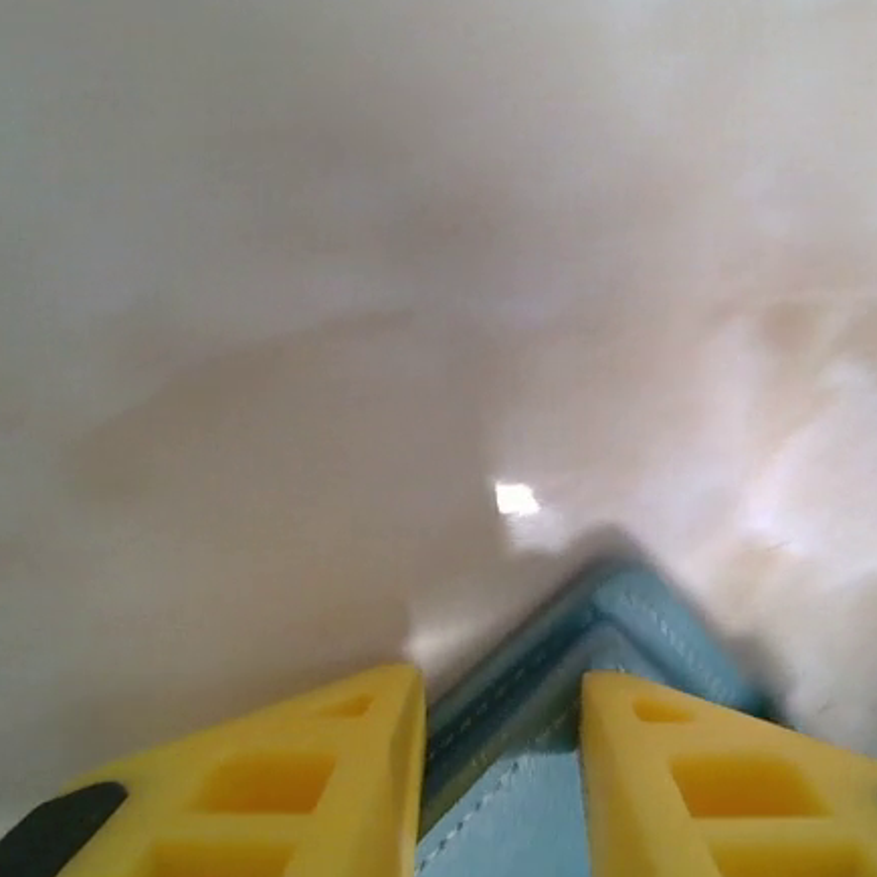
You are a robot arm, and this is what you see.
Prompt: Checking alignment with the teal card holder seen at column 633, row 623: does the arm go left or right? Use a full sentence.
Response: The teal card holder seen at column 633, row 623 lies to the gripper's right.

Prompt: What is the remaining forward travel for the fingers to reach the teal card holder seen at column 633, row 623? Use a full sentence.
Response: The teal card holder seen at column 633, row 623 lies ahead of the gripper tips, along the gripper axis, by 1.4 cm.

